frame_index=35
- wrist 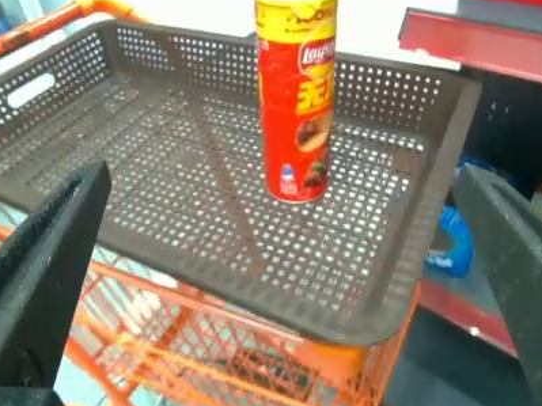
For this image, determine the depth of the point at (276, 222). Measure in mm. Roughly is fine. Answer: 427
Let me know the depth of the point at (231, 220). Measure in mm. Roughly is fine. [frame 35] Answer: 432
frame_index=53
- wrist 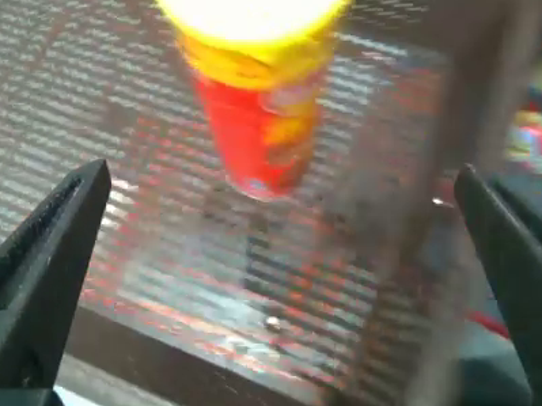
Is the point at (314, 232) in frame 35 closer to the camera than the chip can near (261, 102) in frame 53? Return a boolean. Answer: False
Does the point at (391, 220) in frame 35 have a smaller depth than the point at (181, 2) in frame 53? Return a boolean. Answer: False
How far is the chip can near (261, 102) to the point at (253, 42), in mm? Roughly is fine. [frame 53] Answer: 39
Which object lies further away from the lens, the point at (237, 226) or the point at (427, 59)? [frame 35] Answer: point at (427, 59)
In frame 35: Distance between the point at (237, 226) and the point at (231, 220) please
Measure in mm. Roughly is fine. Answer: 9
